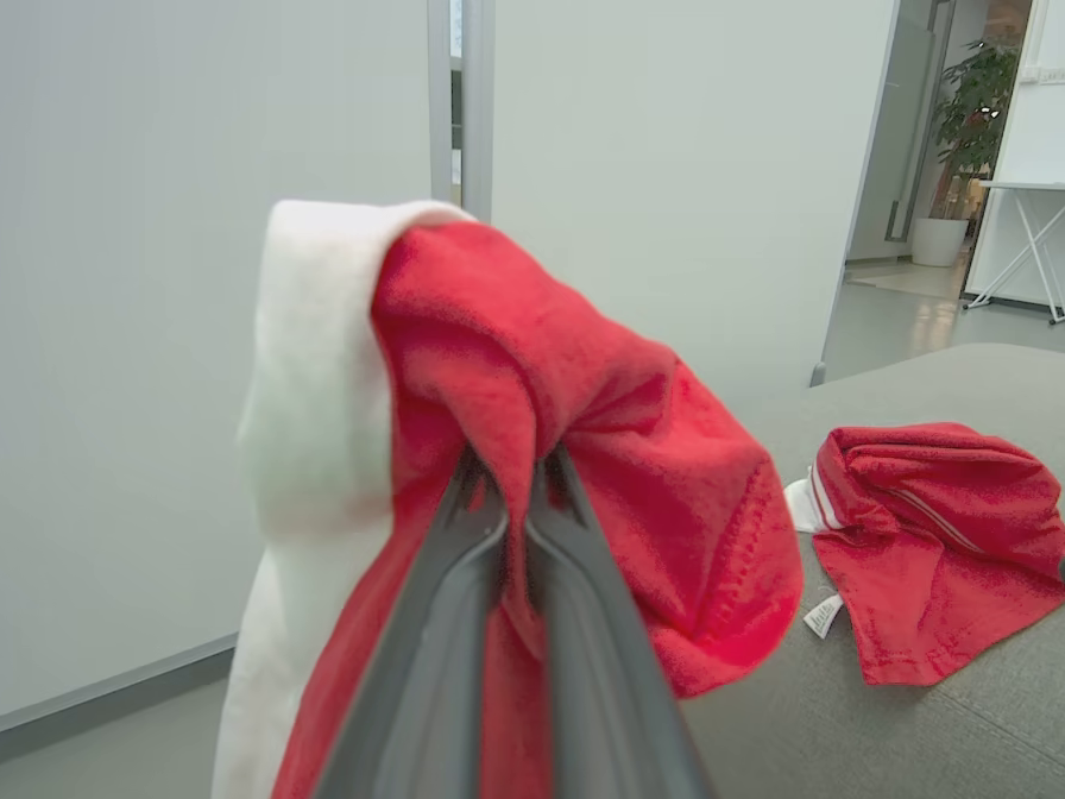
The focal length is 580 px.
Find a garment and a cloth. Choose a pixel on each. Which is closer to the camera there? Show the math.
Garment: pixel (920, 497), depth ≈ 41.0 cm
Cloth: pixel (434, 352), depth ≈ 8.8 cm
Compare the depths: 8.8 < 41.0
Answer: cloth
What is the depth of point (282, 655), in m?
0.113
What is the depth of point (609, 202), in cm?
85.5
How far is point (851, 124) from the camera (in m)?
1.133
